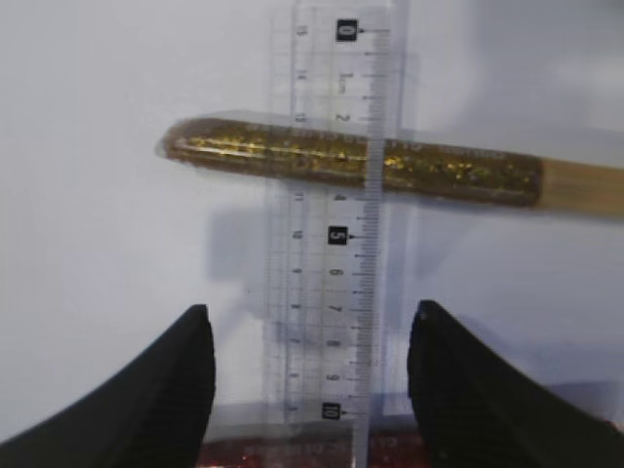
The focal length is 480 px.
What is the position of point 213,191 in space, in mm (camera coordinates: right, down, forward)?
(-29, -7, 139)

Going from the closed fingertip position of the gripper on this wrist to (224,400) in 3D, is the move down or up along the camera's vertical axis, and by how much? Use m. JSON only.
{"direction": "down", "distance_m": 0.032}

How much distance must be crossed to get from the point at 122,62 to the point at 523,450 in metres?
0.130

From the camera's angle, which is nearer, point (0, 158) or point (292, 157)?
point (292, 157)

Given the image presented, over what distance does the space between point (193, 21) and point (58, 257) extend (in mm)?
82

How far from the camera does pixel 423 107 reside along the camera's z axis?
129 millimetres

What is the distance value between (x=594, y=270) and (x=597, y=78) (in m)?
0.051

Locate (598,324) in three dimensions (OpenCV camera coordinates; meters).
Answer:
(0.080, 0.030, 0.136)

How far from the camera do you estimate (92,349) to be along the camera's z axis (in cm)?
15.3

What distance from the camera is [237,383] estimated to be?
0.491 feet

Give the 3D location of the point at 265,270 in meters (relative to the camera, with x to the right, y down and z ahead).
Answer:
(-0.014, 0.016, 0.142)

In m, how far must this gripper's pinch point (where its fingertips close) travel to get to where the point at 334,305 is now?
0.010

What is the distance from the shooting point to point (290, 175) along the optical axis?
12.5 cm

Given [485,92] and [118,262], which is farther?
[118,262]

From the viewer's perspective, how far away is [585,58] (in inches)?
4.80

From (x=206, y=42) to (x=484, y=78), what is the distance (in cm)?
7.5

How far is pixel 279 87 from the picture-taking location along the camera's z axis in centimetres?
12.6

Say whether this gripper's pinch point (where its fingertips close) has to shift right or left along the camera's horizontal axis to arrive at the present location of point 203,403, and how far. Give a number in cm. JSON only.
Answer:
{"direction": "left", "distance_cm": 2.3}

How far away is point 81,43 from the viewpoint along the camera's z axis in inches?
5.30

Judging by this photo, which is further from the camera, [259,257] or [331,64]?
[259,257]

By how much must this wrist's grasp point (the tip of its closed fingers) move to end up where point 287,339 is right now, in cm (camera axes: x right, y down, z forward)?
(-0.6, 0.9, 1.1)

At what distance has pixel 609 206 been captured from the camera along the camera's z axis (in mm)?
121

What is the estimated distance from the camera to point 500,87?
12.5cm

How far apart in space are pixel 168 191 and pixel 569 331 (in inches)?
4.80

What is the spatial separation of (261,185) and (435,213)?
5.0cm
